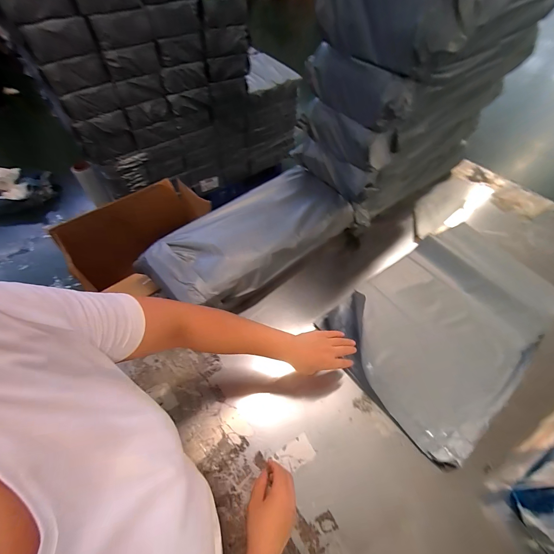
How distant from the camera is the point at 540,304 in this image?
0.707 meters

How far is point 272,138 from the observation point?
72.61 inches

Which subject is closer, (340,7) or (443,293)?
(340,7)

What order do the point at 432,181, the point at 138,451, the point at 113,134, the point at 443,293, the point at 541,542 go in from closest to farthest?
the point at 138,451, the point at 541,542, the point at 443,293, the point at 432,181, the point at 113,134

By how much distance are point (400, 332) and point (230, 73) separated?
1.480 meters

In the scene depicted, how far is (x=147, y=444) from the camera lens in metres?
0.260

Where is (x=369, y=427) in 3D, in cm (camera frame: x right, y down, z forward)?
(19.2, 31.3, 55.4)

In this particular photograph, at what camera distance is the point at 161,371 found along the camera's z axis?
0.604 metres

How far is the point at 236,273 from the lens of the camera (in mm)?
631

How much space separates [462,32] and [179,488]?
2.376ft

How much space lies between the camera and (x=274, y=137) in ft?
6.059

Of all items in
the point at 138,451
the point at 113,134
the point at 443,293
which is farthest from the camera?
the point at 113,134

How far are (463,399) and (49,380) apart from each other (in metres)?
0.709

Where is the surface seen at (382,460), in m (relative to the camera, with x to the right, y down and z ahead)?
(0.205, 0.357, 0.515)

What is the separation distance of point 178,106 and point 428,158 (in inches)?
45.46

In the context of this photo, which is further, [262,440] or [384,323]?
[384,323]

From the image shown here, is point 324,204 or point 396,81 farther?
point 324,204

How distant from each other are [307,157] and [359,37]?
0.302m

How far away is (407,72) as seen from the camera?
0.503 metres

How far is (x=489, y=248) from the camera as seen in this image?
0.838 meters

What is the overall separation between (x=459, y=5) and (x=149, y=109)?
1.246 meters

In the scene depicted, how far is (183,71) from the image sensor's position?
49.01 inches

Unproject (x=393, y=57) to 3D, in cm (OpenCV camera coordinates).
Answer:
(21.3, -40.1, 52.2)
